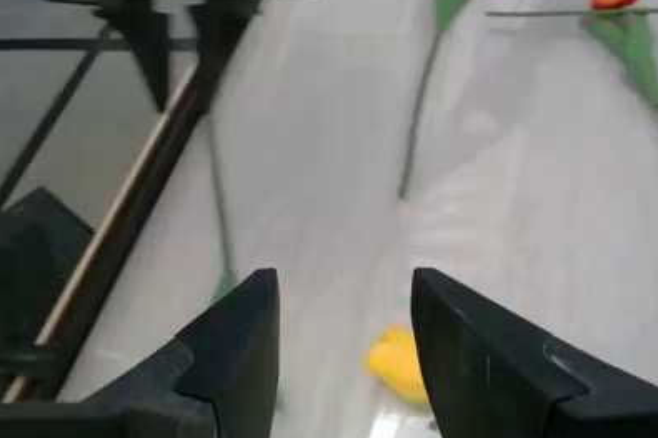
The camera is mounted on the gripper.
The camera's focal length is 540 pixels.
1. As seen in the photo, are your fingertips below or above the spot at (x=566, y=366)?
In the photo, the fingertips are above the spot at (x=566, y=366).
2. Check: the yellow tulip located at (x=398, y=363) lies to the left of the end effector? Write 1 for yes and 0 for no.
0
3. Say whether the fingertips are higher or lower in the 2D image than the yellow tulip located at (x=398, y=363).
In the 2D image, the fingertips appear higher than the yellow tulip located at (x=398, y=363).
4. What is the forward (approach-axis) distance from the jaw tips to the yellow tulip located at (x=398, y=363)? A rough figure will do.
Estimated 17 cm.
